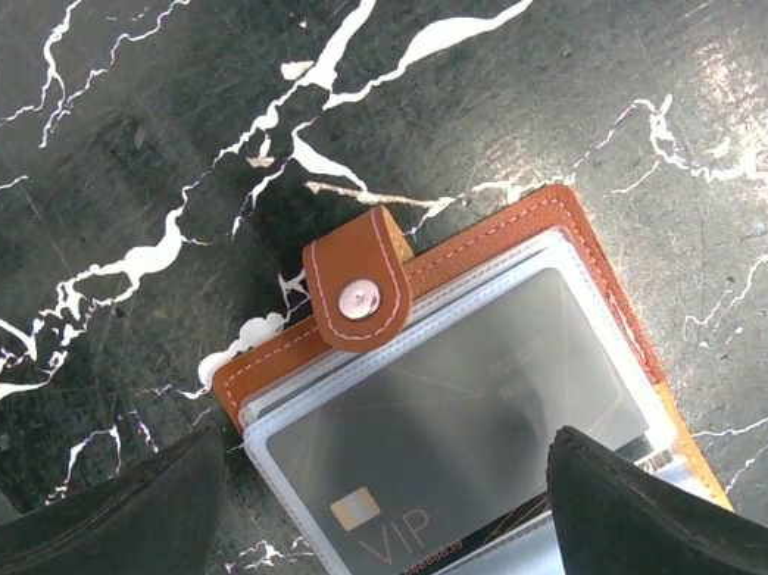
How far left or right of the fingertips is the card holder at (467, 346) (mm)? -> 20 right
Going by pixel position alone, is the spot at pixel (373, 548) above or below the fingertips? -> below
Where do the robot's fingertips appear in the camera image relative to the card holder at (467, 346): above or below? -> below
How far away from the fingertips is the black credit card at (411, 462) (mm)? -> 16
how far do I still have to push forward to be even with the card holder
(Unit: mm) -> 21
